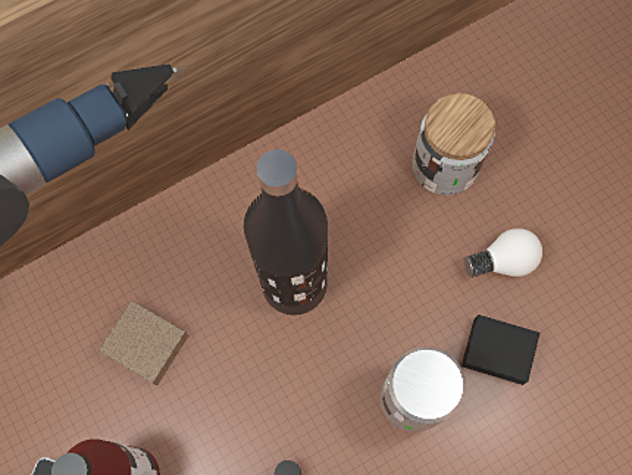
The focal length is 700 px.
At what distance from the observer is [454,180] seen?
798 millimetres

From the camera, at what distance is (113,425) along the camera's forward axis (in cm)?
75.3

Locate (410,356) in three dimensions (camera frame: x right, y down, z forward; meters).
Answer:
(0.091, 0.115, 0.666)

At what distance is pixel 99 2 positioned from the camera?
2.755ft

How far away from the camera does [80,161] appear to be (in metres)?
0.696

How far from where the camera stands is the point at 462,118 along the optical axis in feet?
2.497

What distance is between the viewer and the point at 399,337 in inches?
30.85

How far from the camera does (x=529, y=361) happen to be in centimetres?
74.9

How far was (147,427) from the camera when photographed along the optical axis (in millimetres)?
752

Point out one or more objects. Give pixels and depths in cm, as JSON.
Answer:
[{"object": "bulb", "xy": [507, 255], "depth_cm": 76.6}, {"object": "cylinder", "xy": [287, 474], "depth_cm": 70.9}, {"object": "box", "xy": [144, 343], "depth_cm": 76.1}]
